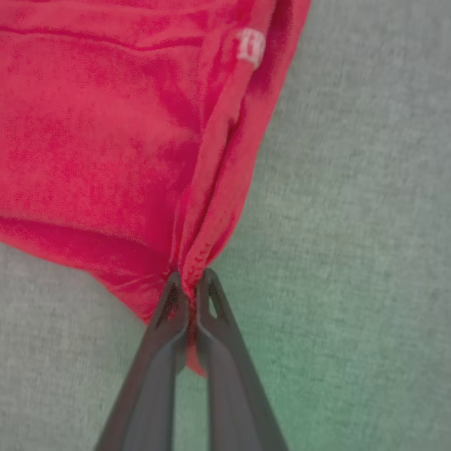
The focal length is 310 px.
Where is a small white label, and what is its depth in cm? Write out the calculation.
Position in the image: (251, 46)
Edge pixels: (251, 28), (251, 63)
Size in pixels = 63 - 28 = 35 px
True size ≈ 1.0 cm
Depth = focal length · true size / size in pixels = 310 · 1.0 / 35 = 8.9 cm
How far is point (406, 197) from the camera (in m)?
0.101
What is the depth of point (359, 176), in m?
0.101
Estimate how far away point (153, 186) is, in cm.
9.7
